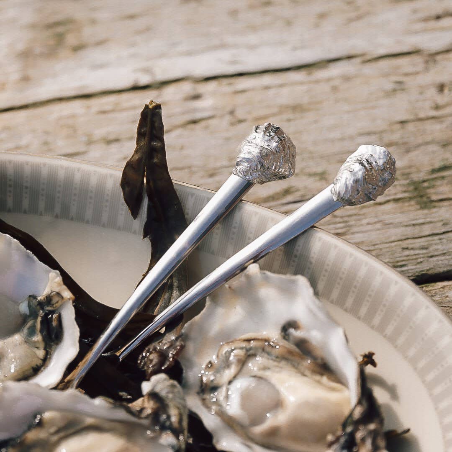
Q1. I'm about to grab the brown kelp strand seen at (157,201). How wide is it?
[1] 0.9 cm
[2] 1.9 cm
A1. 2

Q2. Give me the depth of the polished silver utensil seen at (333,197).
[1] 28.9 cm
[2] 53.8 cm
[3] 15.6 cm
A2. 1

Q3. Work out how far the brown kelp strand seen at (157,201) is from the camera's viewpoint.
[1] 30.3 cm
[2] 21.2 cm
A3. 1

